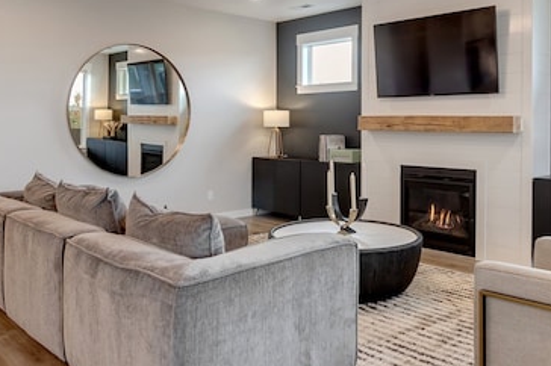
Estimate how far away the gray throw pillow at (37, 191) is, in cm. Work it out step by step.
Endpoints: (40, 172), (40, 208)
Real size ≈ 23.0 cm
Apparent size = 208 − 172 = 36 px
Focal length ≈ 540 px
Distance from the camera = focal length × real size / apparent size = 540 × 23.0 / 36 = 345.0 cm
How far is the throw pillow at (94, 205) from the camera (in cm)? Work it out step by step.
Endpoints: (54, 202), (125, 212)
Real size ≈ 38.9 cm
Apparent size = √((125 − 54)² + (212 − 202)²) = 72 px
Distance from the camera = focal length × real size / apparent size = 540 × 38.9 / 72 = 291.8 cm
